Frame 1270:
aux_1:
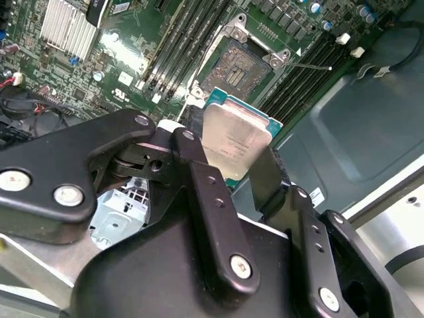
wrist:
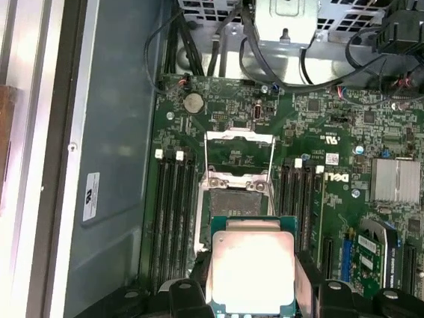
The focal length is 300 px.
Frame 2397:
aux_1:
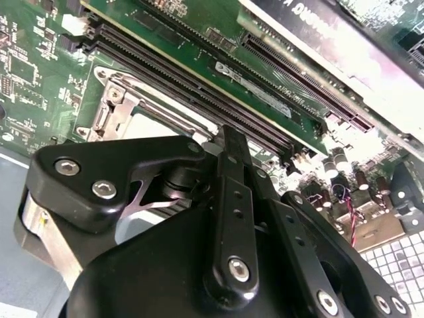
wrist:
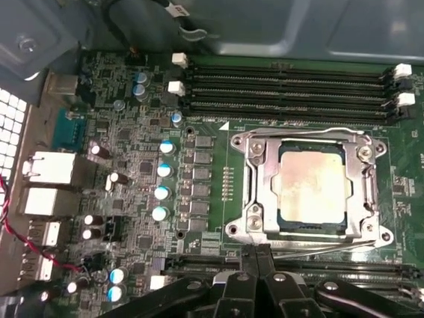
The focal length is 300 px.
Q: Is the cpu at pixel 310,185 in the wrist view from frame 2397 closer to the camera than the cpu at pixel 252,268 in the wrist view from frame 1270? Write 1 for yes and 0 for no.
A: 0
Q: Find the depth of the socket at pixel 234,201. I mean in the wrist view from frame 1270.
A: ~295 mm.
